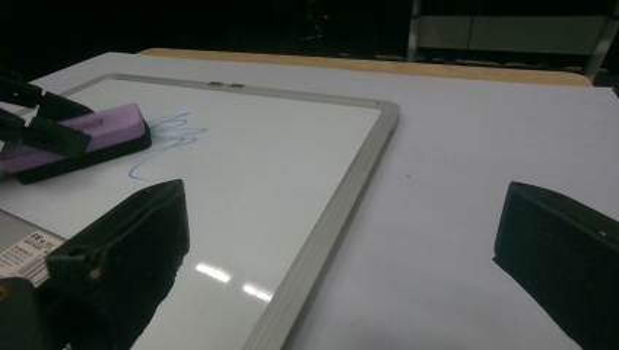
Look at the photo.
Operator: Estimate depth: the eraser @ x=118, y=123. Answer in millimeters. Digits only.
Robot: 283
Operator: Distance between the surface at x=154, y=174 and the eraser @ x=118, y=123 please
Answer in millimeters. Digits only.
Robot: 63
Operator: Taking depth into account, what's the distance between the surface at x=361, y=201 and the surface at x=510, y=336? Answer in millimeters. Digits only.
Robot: 110
